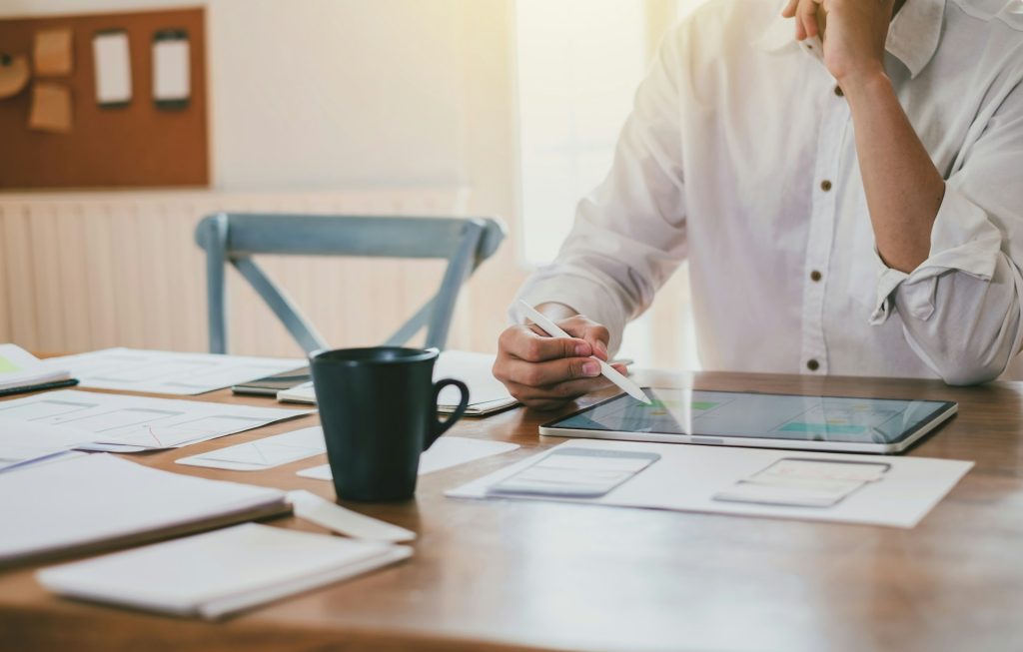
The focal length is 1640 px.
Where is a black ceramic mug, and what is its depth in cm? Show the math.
Position in the image: (379, 416)
Edge pixels: (375, 500), (383, 346)
Size in pixels = √((383 - 375)² + (500 - 346)²) = 154 px
Actual size ≈ 9.6 cm
Distance from the camera = focal length · actual size / size in pixels = 1640 · 9.6 / 154 = 102.2 cm
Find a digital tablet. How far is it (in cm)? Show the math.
Position in the image: (758, 421)
Edge pixels: (543, 424), (951, 415)
Size in pixels = √((951 - 543)² + (424 - 415)²) = 408 px
Actual size ≈ 30.8 cm
Distance from the camera = focal length · actual size / size in pixels = 1640 · 30.8 / 408 = 123.8 cm
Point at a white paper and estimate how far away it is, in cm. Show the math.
Position in the image: (737, 464)
Edge pixels: (448, 492), (950, 488)
Size in pixels = √((950 - 448)² + (492 - 488)²) = 502 px
Actual size ≈ 31.9 cm
Distance from the camera = focal length · actual size / size in pixels = 1640 · 31.9 / 502 = 104.2 cm
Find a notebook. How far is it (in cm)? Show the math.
Position in the image: (218, 569)
Edge pixels: (43, 584), (412, 551)
Size in pixels = √((412 - 43)² + (584 - 551)²) = 370 px
Actual size ≈ 19.7 cm
Distance from the camera = focal length · actual size / size in pixels = 1640 · 19.7 / 370 = 87.3 cm
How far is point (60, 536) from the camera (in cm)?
92.2
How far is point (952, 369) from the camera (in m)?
1.467
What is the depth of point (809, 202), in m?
1.808
